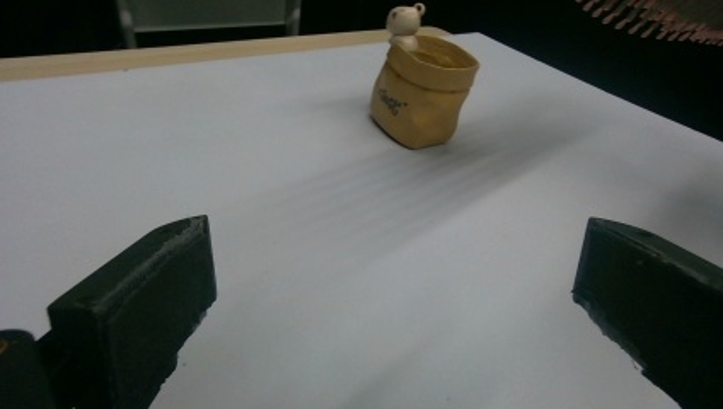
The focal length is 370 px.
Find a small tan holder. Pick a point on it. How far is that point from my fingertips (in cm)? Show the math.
Where the fingertips would meet: at (392, 229), depth ≈ 11.4 cm
Small tan holder: at (425, 80), depth ≈ 29.0 cm
Forward = object depth - fingertip depth = 29.0 - 11.4 = 17.6 cm
Right of the fingertips ≈ 4.1 cm
Down from the fingertips ≈ -10.5 cm
Straight-line distance = √(forward² + right² + down²) = √(17.6² + 4.1² + (-10.5)²) = 20.9 cm
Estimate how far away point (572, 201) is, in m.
0.325
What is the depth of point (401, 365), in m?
0.182
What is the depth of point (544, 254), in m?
0.265
